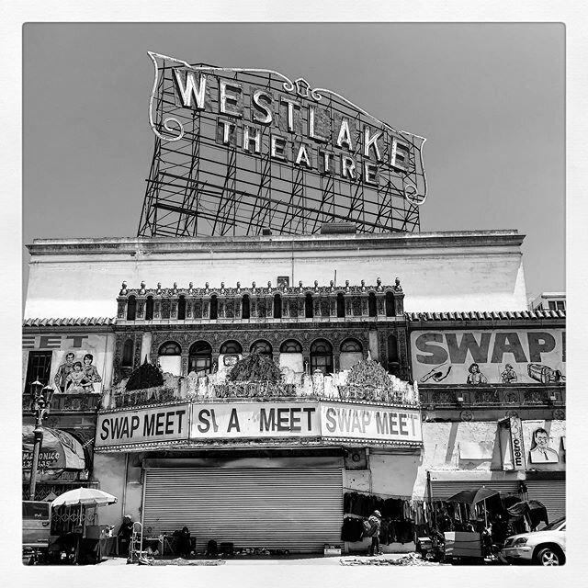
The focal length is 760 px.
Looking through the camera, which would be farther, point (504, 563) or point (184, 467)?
point (184, 467)

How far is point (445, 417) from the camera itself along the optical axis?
2848cm

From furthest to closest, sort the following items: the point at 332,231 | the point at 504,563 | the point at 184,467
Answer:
1. the point at 332,231
2. the point at 184,467
3. the point at 504,563

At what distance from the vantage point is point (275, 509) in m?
26.8

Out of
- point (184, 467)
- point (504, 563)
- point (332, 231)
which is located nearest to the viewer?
point (504, 563)

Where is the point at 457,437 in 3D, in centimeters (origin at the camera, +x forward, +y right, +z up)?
(2822, 605, -533)

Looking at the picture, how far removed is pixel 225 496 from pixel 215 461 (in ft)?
4.21

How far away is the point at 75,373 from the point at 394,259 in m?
13.7

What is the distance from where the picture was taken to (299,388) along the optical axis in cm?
2639

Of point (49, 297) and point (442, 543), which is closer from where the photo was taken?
point (442, 543)

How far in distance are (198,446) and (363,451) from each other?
19.5 feet

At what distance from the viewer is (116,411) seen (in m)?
27.8

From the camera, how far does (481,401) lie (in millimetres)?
28750

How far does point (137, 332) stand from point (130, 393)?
9.10 ft

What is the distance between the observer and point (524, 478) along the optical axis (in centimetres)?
2761

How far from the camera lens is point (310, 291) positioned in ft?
97.9

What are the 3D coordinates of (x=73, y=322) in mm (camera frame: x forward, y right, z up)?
(30172, -8722, -1111)

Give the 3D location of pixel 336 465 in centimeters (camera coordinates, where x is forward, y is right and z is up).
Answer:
(2720, 153, -612)

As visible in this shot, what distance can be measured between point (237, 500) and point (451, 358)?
9.69 metres

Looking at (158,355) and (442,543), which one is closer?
(442,543)

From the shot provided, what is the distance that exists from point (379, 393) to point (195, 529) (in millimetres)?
8067

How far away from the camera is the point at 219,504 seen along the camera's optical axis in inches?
1060

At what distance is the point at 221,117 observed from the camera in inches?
1385
